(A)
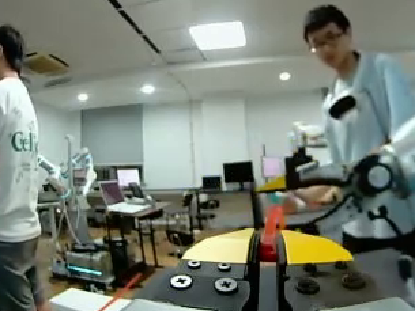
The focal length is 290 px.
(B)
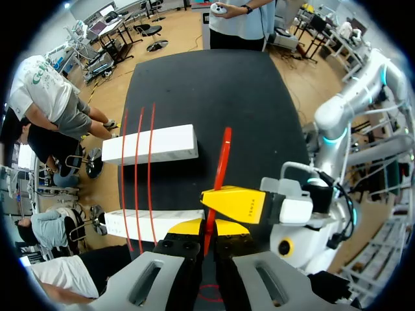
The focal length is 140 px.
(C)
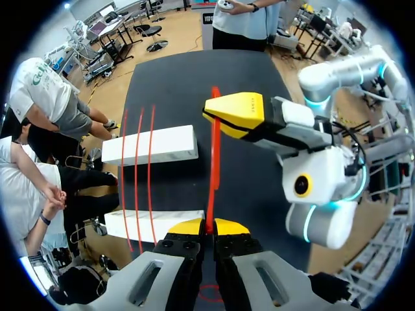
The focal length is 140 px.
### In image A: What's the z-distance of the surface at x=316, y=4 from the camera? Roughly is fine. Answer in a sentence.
The photo places the surface at x=316, y=4 at a depth of 244 cm.

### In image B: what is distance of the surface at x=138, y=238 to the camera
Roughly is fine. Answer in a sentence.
The surface at x=138, y=238 appears at a camera distance of 26 cm.

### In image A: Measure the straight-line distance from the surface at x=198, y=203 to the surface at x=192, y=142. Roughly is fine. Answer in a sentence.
The surface at x=198, y=203 and the surface at x=192, y=142 are 116 cm apart.

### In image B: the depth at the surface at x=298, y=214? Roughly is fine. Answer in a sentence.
The range from the camera to the surface at x=298, y=214 is 9 cm.

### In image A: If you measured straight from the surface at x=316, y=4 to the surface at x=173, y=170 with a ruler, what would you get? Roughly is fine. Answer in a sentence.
The distance of the surface at x=316, y=4 from the surface at x=173, y=170 is about 350 cm.

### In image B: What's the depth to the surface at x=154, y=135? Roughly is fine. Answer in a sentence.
Seen from the camera, the surface at x=154, y=135 lies at a depth of 32 cm.

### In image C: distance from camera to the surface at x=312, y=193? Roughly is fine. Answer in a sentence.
The distance from the camera to the surface at x=312, y=193 is 12 cm.

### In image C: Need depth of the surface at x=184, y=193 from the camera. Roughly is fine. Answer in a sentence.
The surface at x=184, y=193 sits 40 cm from the camera.

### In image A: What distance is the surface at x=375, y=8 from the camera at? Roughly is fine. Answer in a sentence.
The distance between the lens and the surface at x=375, y=8 is 240 cm.

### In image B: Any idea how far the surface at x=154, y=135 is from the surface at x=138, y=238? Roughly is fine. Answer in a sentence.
Measured point to point, the surface at x=154, y=135 and the surface at x=138, y=238 are 26 cm apart.

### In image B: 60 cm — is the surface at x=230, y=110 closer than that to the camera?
Yes

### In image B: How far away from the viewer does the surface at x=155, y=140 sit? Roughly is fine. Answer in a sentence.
From the look of it, the surface at x=155, y=140 is 31 cm from the camera.

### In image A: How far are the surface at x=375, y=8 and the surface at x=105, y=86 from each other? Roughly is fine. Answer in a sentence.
distance from the surface at x=375, y=8 to the surface at x=105, y=86 is roughly 402 cm

